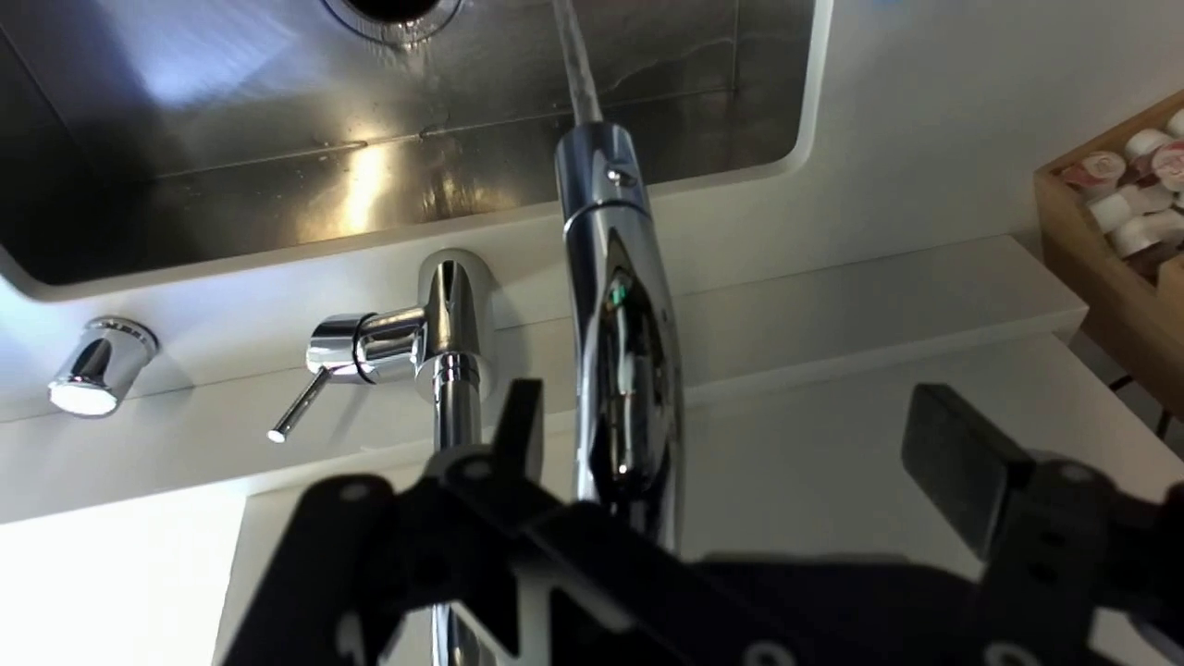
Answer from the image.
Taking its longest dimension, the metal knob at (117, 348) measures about 7.2 centimetres.
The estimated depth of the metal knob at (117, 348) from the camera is 47.0 centimetres.
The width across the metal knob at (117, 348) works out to 4.3 centimetres.
